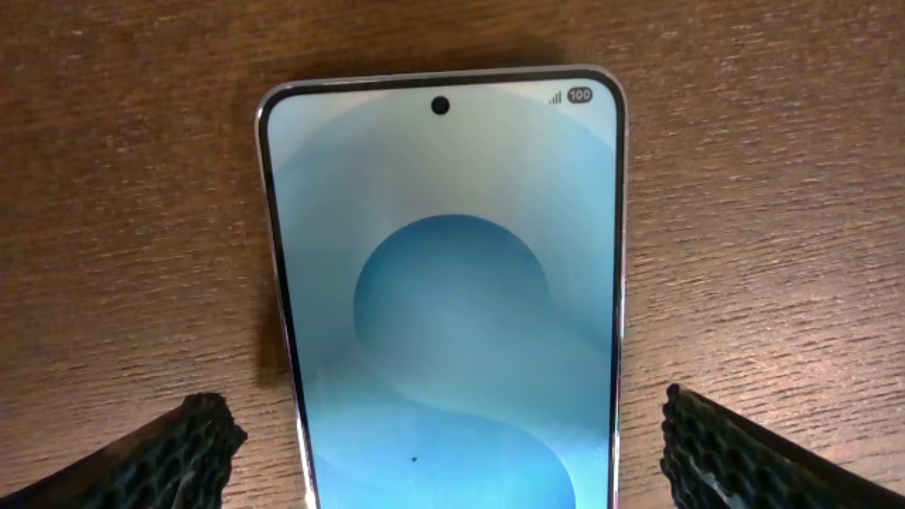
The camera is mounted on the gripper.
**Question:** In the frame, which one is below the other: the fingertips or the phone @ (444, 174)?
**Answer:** the fingertips

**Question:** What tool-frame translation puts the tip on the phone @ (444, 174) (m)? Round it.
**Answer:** left: 0.00 meters, up: 0.05 meters and forward: 0.02 meters

